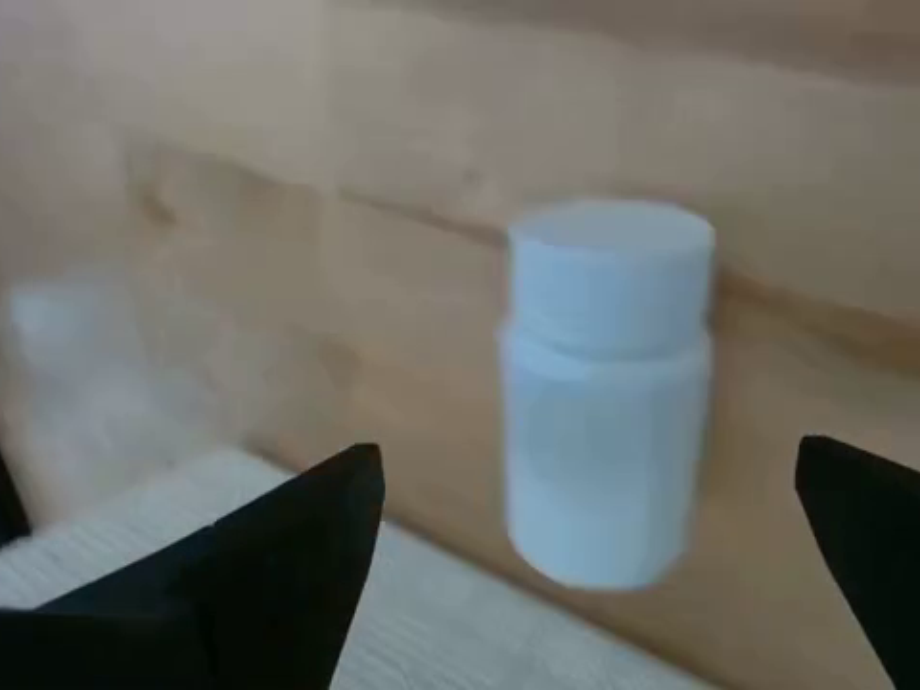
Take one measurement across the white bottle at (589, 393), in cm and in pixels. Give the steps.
Real size ≈ 3.6 cm
Opposite edges: (501, 391), (708, 397)
Size in pixels = √((708 − 501)² + (397 − 391)²) = 207 px
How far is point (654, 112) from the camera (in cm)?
10.8
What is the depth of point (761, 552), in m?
0.135
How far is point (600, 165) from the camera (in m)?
0.117
